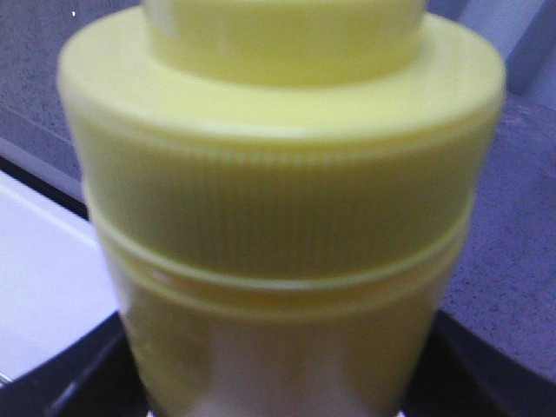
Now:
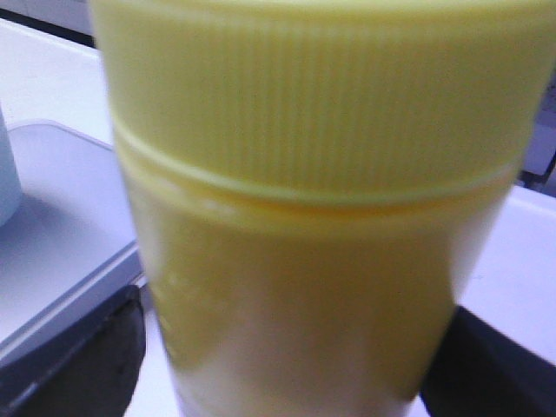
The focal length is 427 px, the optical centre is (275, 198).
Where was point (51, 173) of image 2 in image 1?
out of view
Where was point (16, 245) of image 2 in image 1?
out of view
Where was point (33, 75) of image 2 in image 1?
out of view
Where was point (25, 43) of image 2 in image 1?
out of view
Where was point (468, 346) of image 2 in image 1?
on the gripper
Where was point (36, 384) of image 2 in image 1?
on the gripper
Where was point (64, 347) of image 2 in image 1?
on the gripper
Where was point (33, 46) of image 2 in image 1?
out of view
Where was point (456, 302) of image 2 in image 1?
on the gripper
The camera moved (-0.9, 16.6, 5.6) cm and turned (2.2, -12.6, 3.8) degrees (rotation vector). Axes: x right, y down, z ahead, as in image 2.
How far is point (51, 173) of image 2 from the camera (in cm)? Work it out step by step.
Same point in image 1: out of view, so can't triangulate
Depth: about 23.6 cm
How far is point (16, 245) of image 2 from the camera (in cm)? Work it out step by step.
Same point in image 1: out of view, so can't triangulate
Depth: about 19.3 cm
